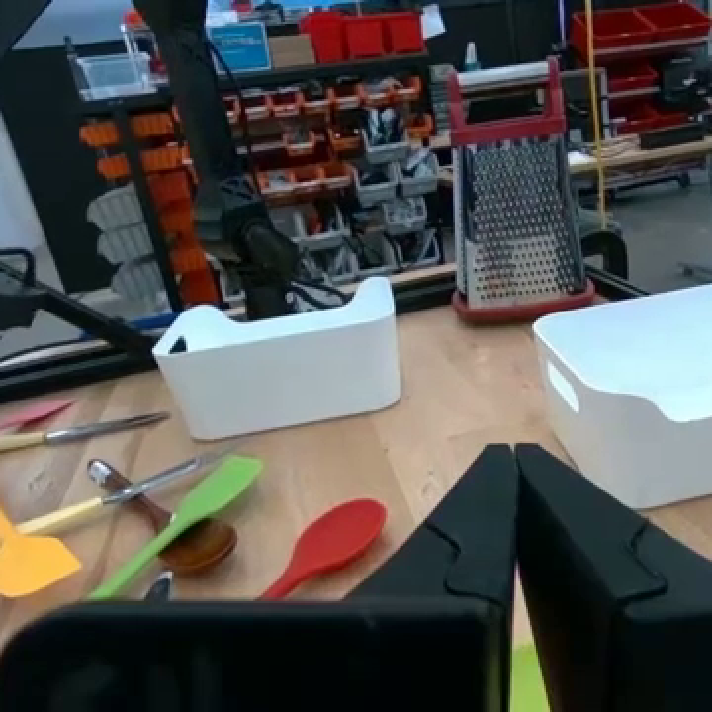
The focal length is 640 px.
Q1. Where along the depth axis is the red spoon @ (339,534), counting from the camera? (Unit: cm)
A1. It's roughly 36.9 centimetres from the lens.

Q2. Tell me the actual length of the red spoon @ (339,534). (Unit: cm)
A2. My estimate is 7.2 centimetres.

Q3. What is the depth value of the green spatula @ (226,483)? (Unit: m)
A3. 0.428 metres, roughly.

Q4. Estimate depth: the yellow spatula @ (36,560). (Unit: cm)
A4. Somewhere near 36.6 centimetres.

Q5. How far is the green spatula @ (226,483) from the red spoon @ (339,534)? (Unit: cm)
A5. Somewhere around 10.5 centimetres.

